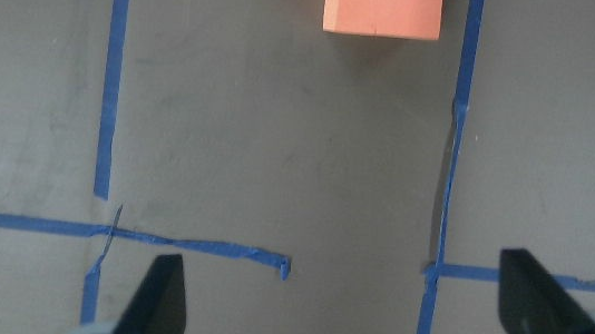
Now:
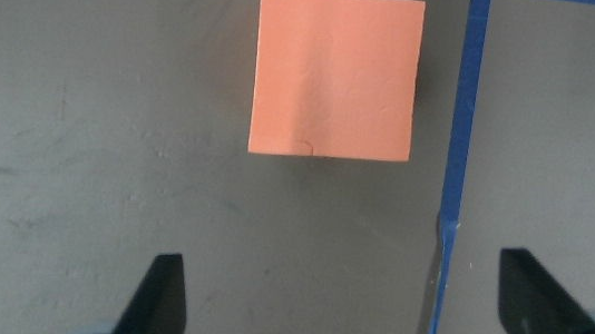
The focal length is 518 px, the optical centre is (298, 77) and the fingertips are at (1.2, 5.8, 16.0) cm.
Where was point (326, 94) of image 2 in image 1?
out of view
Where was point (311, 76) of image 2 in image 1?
out of view
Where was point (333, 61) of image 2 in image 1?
out of view
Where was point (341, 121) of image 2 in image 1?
[394, 11]
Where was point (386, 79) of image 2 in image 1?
out of view
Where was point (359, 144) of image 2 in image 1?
[406, 27]
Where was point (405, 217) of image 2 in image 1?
[429, 101]
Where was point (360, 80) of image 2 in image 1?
out of view
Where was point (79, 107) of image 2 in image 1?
[201, 16]
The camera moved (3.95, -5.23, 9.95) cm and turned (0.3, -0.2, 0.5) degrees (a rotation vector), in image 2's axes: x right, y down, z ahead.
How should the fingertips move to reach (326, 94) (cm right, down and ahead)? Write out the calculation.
Match in image 1: out of view, so can't triangulate
Depth by eye ≈ 19.1 cm
Right of the camera = (x - centre x) × depth / focal length = (326 - 298) × 19.1 / 518 = 1.0 cm
Down from the camera = (y - centre y) × depth / focal length = (94 - 77) × 19.1 / 518 = 0.6 cm
Offset = (right, down, depth) - fingertips = (1.0, 0.6, 19.1) - (1.2, 5.8, 16.0) = (-0.2, -5.2, 3.1) cm
Between the fingers? no
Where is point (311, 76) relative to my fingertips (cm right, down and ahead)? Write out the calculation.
Match in image 1: out of view, so can't triangulate
Depth by eye ≈ 19.0 cm
Right of the camera = (x - centre x) × depth / focal length = (311 - 298) × 19.0 / 518 = 0.5 cm
Down from the camera = (y - centre y) × depth / focal length = (76 - 77) × 19.0 / 518 = 0.0 cm
Offset = (right, down, depth) - fingertips = (0.5, 0.0, 19.0) - (1.2, 5.8, 16.0) = (-0.7, -5.8, 3.0) cm
Between the fingers? no
